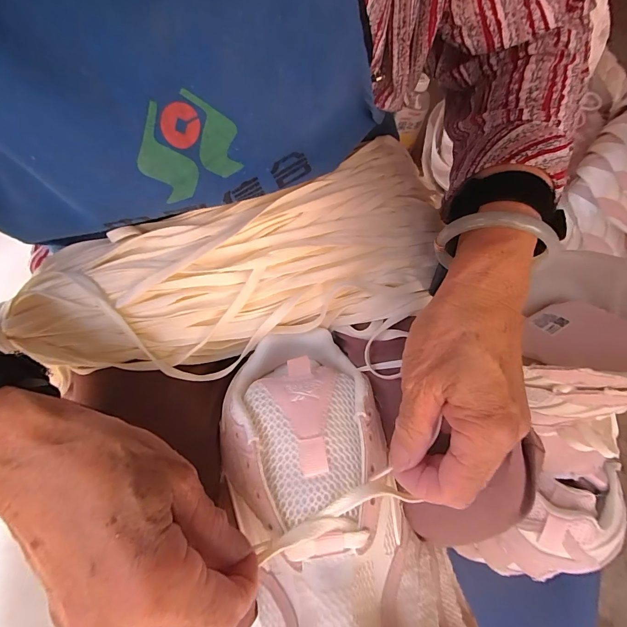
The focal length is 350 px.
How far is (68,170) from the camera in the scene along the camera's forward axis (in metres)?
0.190

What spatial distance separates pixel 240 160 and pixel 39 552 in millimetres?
224

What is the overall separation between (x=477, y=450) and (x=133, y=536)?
0.499 ft

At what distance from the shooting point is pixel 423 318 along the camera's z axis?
193 millimetres

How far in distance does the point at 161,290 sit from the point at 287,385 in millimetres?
110

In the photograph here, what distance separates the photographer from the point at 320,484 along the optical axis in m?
0.217

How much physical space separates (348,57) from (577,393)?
0.275m

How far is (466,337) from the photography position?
0.573 feet

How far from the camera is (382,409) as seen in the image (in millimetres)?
258

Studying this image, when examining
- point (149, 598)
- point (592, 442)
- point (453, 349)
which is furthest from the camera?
point (592, 442)

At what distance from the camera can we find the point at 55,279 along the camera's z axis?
25.0 cm

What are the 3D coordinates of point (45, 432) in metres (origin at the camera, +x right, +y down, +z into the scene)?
(-0.112, 0.048, 0.159)

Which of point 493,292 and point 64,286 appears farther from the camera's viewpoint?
point 64,286

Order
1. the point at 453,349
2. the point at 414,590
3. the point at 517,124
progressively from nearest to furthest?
the point at 453,349 < the point at 517,124 < the point at 414,590

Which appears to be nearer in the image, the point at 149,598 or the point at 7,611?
the point at 149,598

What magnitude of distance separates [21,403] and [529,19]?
33.6 cm

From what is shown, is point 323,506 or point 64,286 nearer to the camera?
point 323,506

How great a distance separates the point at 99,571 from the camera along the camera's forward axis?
0.146m

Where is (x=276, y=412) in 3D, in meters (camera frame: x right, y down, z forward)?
(-0.023, 0.060, 0.234)

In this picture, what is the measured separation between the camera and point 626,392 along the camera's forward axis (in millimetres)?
234

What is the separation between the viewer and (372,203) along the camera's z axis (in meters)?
0.278

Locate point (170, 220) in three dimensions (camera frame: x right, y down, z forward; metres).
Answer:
(-0.109, -0.073, 0.266)
